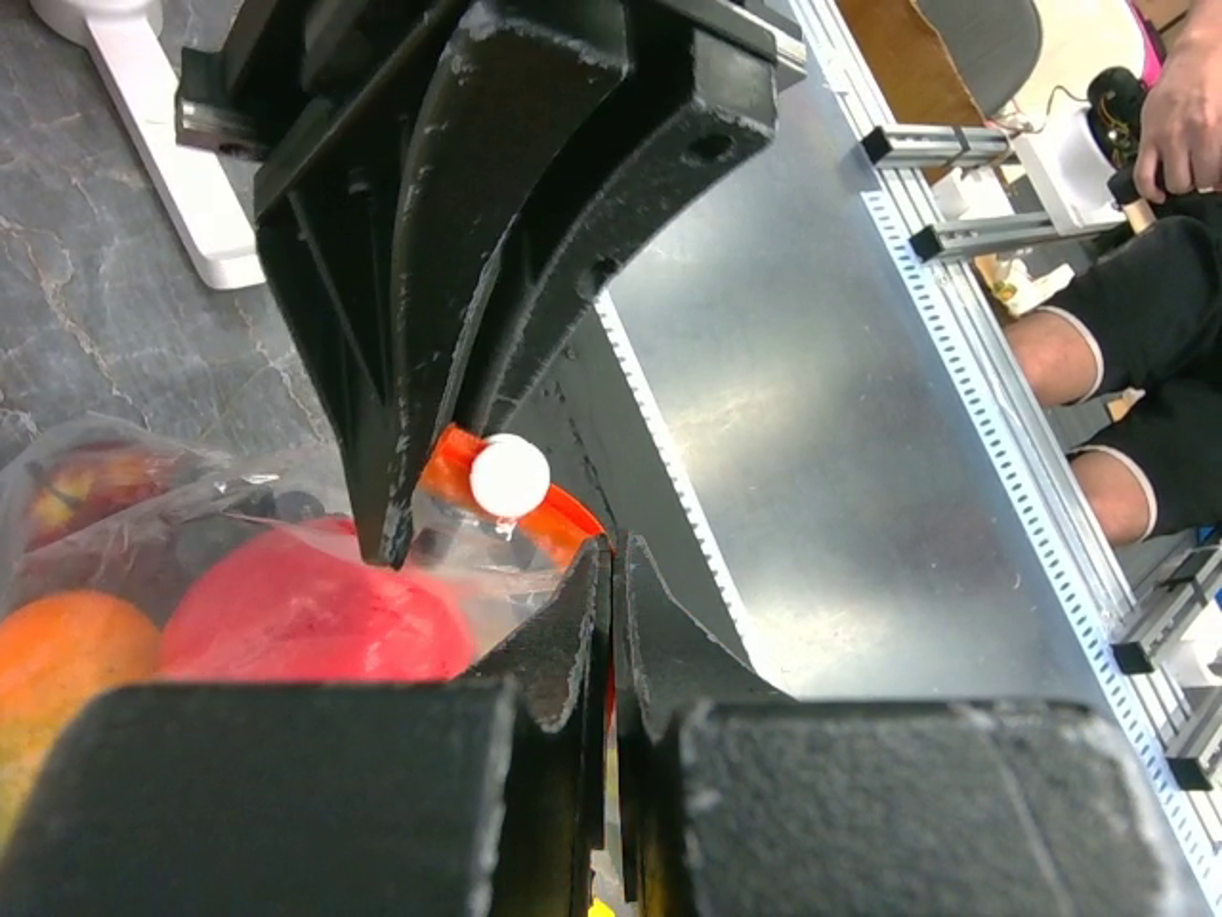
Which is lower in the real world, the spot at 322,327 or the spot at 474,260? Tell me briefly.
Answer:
The spot at 322,327 is lower.
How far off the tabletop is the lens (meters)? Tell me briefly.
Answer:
It's 0.385 meters up.
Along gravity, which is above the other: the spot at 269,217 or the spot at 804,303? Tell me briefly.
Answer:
It's the spot at 269,217.
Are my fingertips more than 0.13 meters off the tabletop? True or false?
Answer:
True
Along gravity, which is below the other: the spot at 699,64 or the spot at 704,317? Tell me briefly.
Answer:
It's the spot at 704,317.
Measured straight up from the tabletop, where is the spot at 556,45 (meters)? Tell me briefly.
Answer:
Its height is 0.322 meters.
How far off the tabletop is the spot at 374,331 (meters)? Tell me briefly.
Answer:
Its height is 0.247 meters.
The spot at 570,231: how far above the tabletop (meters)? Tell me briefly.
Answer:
Its height is 0.289 meters.
